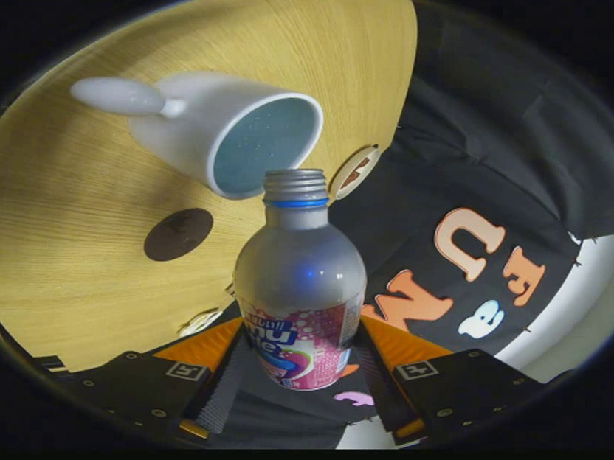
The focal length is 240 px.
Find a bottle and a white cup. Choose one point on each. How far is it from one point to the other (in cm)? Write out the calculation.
Bottle: pixel (298, 267), depth ~ 9.7 cm
White cup: pixel (219, 125), depth ~ 9.0 cm
Offset across the image ~ 7.7 cm
Depth offset = 9.7 - 9.0 = 0.7 cm
Straight-line distance = sqrt(offset across the image**2 + depth offset**2) = sqrt(7.7**2 + 0.7**2) = 7.7 cm
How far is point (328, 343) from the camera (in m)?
0.108
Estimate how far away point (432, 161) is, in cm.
75.1
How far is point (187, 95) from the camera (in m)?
0.096
